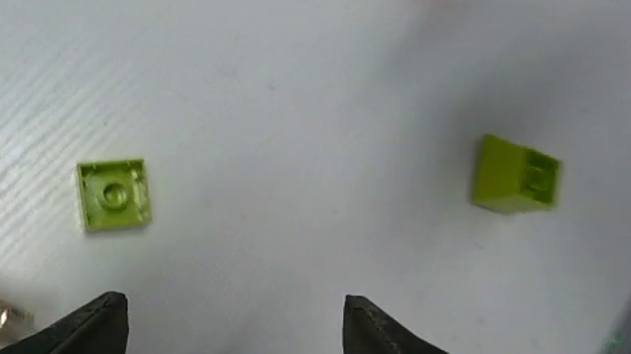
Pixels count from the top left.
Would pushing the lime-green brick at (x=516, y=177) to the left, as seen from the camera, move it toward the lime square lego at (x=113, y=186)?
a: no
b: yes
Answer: b
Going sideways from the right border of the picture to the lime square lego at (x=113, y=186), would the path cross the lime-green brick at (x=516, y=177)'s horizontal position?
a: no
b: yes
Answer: b
